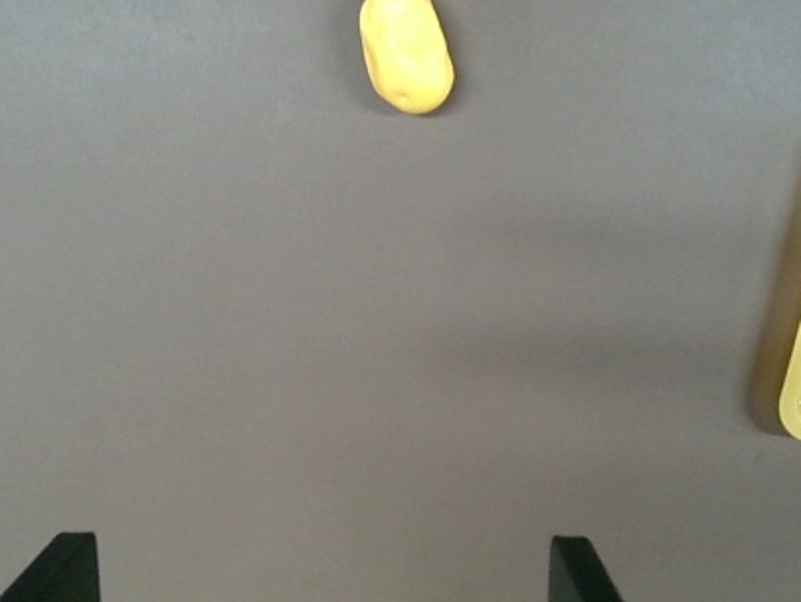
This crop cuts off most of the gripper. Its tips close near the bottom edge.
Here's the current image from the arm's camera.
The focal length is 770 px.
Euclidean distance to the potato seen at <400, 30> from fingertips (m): 0.431
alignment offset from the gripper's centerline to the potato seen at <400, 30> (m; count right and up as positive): (0.028, 0.210)
